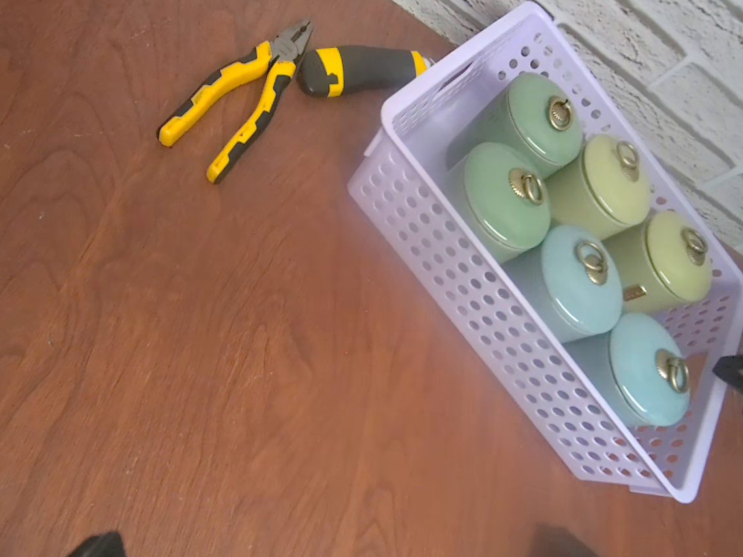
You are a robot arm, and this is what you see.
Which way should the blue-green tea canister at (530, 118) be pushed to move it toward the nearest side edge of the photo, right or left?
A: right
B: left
A: right
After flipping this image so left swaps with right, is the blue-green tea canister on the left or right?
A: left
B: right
A: left
